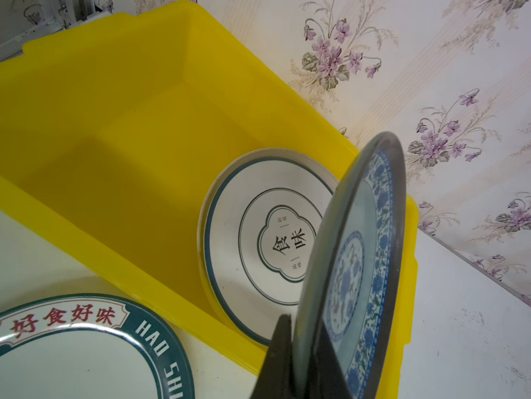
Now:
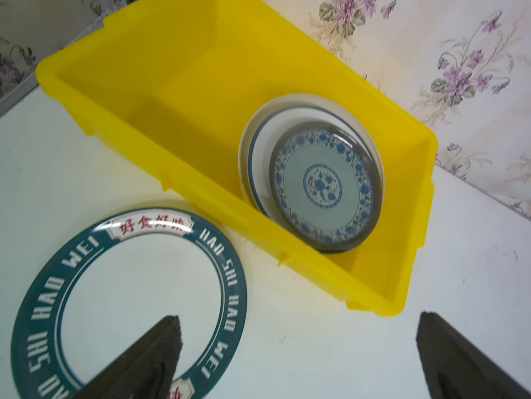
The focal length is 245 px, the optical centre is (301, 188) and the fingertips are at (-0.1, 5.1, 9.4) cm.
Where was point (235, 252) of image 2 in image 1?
[182, 350]
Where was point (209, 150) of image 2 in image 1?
[162, 210]
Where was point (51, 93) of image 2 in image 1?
out of view
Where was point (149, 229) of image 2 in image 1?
[61, 326]
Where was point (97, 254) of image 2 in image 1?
out of view
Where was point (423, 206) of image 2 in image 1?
[408, 289]
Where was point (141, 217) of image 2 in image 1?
[50, 310]
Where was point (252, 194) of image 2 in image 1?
[209, 279]
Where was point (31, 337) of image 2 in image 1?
out of view
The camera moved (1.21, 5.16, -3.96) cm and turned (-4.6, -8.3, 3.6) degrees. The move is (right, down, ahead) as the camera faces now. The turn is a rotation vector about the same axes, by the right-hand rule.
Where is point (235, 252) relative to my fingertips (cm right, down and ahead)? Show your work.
In image 1: (182, 350)
Lens distortion: small
Corrected for the turn = (182, 350) rotated by (4.6, 8.3, -3.6) degrees = (236, 321)
Parallax in y = 321 - 252 = 69 px
Pixels from centre = 321 - 188 = 133 px
Depth = (focal length * move down - pixels from centre * move ahead) / parallax = (245 * 5.16 - 133 * (-3.96)) / 69 = (1264.2 - (-526.68)) / 69 = 1790.88 / 69 = 26.0 cm
Right of the camera ≈ -7.0 cm
Down from the camera ≈ 6.3 cm
Offset = (right, down, depth) - fingertips = (-7.0, 6.3, 26.0) - (-0.1, 5.1, 9.4) = (-6.9, 1.2, 16.6) cm
If I closed now, would that point be between the fingertips? no
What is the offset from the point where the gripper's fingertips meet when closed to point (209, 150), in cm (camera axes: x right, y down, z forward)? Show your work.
In image 1: (162, 210)
Lens distortion: small, but non-square pixels can throw off triangulation
Depth by eye ≈ 31.5 cm
Right of the camera ≈ -11.8 cm
Down from the camera ≈ -4.5 cm
Offset = (right, down, depth) - fingertips = (-11.8, -4.5, 31.5) - (-0.1, 5.1, 9.4) = (-11.7, -9.6, 22.1) cm
If I closed now, would that point be between the fingertips? no
